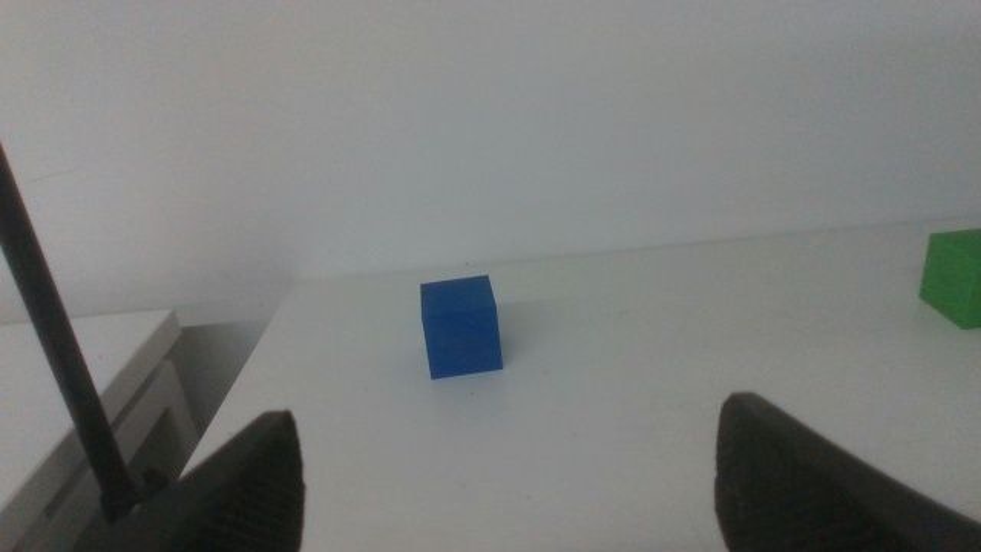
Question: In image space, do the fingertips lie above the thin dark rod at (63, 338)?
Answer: No.

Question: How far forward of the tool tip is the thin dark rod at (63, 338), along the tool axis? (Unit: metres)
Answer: 0.287m.

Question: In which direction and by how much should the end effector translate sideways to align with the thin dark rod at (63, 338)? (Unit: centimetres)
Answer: Left 26.6cm.

